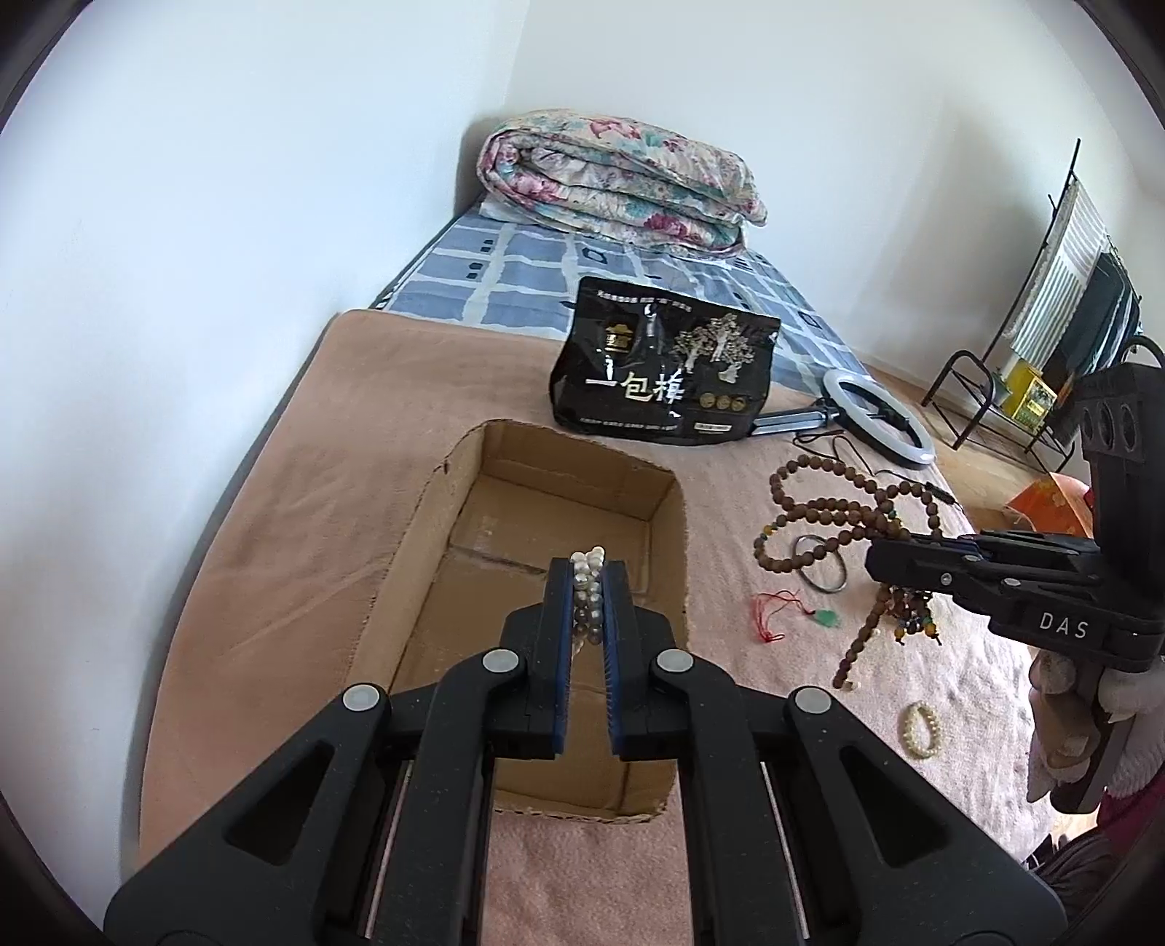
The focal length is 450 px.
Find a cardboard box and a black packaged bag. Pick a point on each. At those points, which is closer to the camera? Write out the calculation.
Cardboard box: pixel (519, 497), depth: about 36.9 cm
Black packaged bag: pixel (661, 366), depth: about 44.3 cm
Depths: 36.9 < 44.3
Closer: cardboard box
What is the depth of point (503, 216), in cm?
97.6
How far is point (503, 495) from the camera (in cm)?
36.6
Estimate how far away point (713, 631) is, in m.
0.324
